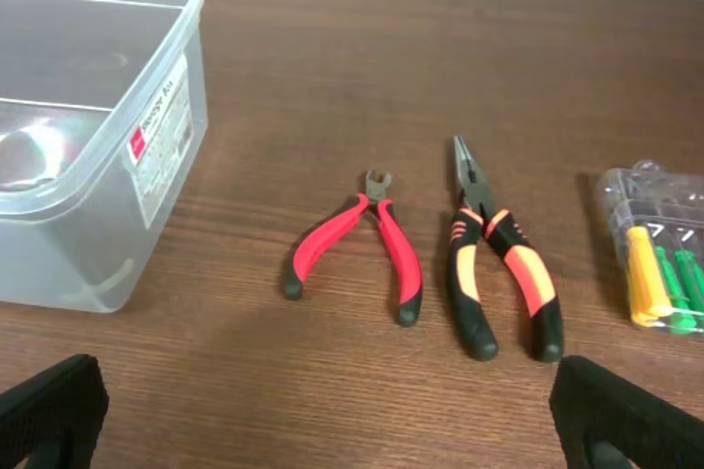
Which direction, left or right, aligns the end effector with the container near (x=703, y=291)?
A) right
B) left
A
How far forward, along the gripper's axis, is the container near (x=703, y=291) from the tips of the jaws?
A) 19.5 centimeters
B) 13.5 centimeters
B
